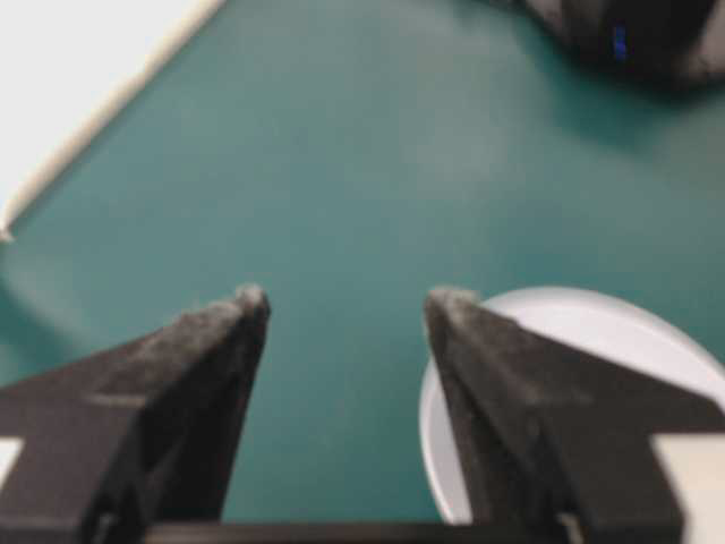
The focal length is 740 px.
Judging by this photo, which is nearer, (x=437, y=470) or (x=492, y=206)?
(x=437, y=470)

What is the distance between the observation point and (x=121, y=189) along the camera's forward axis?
44.1 cm

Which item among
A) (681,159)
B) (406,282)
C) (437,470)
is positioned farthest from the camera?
(681,159)

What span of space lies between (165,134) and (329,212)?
0.120 meters

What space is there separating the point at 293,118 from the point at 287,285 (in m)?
0.143

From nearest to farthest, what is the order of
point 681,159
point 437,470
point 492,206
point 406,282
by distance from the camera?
point 437,470
point 406,282
point 492,206
point 681,159

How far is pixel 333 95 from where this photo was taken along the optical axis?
0.524 m

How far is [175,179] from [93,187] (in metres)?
0.048

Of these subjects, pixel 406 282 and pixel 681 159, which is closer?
pixel 406 282

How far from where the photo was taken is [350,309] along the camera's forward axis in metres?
0.411

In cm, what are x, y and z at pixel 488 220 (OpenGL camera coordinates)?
(8.3, 3.9, -46.7)

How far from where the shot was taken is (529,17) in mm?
636

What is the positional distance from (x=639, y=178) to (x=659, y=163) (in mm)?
28

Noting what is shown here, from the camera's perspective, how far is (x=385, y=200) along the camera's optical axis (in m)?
0.467

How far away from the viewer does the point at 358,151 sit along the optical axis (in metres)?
0.491

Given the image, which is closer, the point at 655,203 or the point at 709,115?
the point at 655,203

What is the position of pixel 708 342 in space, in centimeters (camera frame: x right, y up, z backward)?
(20.4, -3.5, -42.7)

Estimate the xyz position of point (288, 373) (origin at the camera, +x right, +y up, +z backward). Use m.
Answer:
(-0.036, -0.047, -0.381)

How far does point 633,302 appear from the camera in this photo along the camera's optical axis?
17.31 inches

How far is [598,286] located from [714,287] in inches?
3.04

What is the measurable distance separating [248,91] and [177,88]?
0.048m

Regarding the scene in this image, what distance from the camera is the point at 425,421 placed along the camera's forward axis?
29.3 cm

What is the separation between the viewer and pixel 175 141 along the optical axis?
0.473 m
